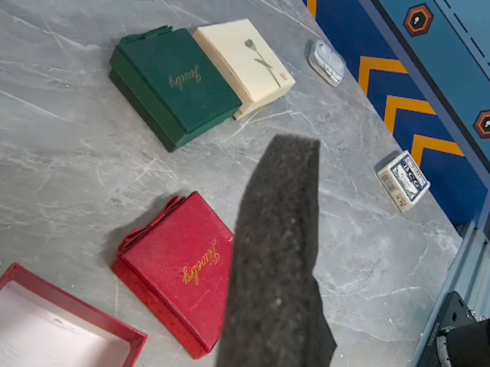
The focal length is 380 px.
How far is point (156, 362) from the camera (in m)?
0.256
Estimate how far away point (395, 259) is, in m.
0.483
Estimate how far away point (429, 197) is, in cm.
61.9
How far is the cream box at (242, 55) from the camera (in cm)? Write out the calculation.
Real span ≈ 9.4 cm
Edge pixels: (225, 22), (267, 104)
Span in pixels = √((267 − 225)² + (104 − 22)²) = 92 px
Depth = focal length × real span ÷ span in pixels = 380 × 9.4 ÷ 92 = 38.8 cm
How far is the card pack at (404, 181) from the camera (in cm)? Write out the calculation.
Real span ≈ 7.5 cm
Edge pixels: (387, 156), (418, 201)
Span in pixels = √((418 − 387)² + (201 − 156)²) = 55 px
Depth = focal length × real span ÷ span in pixels = 380 × 7.5 ÷ 55 = 51.8 cm
